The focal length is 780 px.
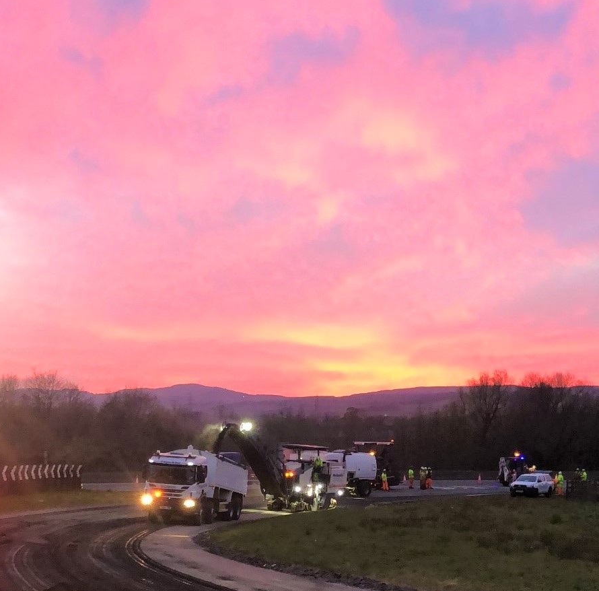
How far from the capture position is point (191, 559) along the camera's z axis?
1896cm

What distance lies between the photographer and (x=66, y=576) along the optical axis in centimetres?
1571

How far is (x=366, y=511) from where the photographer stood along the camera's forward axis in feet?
106

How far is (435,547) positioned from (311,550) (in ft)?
11.2

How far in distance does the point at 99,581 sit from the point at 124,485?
4213 cm

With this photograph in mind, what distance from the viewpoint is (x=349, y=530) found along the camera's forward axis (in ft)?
83.1

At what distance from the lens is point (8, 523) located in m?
28.1

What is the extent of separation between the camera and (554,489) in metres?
52.5

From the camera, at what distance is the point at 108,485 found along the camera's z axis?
54775mm

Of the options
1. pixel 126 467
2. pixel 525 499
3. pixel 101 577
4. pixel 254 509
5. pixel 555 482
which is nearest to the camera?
pixel 101 577

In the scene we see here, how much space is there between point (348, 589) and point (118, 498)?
3090 cm

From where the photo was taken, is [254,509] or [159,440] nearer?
[254,509]

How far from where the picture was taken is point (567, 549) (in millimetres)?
21478

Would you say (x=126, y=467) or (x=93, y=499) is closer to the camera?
(x=93, y=499)

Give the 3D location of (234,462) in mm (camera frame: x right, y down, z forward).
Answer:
(-2759, 7111, 32948)

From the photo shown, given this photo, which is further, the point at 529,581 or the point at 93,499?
the point at 93,499

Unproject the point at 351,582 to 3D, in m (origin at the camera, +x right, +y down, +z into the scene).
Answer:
(1.06, 5.83, 15.70)

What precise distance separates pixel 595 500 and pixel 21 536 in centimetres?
3331

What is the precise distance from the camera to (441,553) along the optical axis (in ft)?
65.2

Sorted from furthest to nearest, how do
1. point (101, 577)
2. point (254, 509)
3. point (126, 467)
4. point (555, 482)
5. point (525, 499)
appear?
point (126, 467)
point (555, 482)
point (525, 499)
point (254, 509)
point (101, 577)

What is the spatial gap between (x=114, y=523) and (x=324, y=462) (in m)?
13.7

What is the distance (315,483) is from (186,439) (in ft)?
129

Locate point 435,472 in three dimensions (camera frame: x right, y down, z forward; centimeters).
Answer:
(1378, 1805, 7903)
